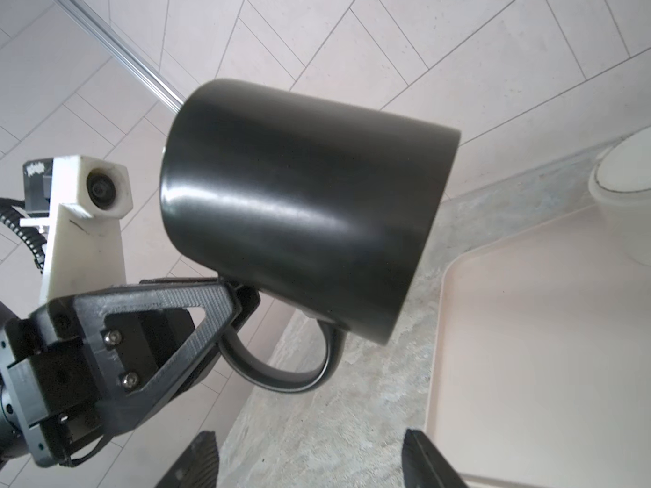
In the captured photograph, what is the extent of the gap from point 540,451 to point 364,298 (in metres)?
0.267

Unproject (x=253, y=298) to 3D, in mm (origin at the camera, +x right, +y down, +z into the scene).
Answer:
(-40, 28, 167)

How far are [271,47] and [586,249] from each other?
0.533 m

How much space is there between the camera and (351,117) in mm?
115

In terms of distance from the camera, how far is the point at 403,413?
0.382m

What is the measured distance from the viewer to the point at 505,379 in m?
0.319

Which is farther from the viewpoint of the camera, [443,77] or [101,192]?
[443,77]

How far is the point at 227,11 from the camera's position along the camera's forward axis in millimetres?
547

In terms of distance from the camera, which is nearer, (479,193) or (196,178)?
(196,178)

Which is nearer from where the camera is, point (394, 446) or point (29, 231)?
point (29, 231)

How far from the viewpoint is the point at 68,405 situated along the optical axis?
0.483 ft

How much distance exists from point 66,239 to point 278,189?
0.515 ft

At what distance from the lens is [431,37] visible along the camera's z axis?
1.424 feet

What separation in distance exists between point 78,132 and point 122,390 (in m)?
0.766

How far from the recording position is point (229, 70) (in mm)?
641

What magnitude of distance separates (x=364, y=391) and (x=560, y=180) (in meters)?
0.376

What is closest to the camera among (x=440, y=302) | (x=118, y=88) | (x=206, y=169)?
(x=206, y=169)

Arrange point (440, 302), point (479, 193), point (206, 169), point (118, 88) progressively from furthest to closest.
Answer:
1. point (118, 88)
2. point (479, 193)
3. point (440, 302)
4. point (206, 169)

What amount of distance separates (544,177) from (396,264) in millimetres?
464

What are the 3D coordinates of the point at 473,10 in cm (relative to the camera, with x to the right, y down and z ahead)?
(17.1, -25.3, 39.4)

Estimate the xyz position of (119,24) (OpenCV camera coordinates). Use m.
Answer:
(-0.451, -0.445, 0.692)

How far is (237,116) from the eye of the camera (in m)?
0.117

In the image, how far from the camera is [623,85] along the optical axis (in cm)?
38.1
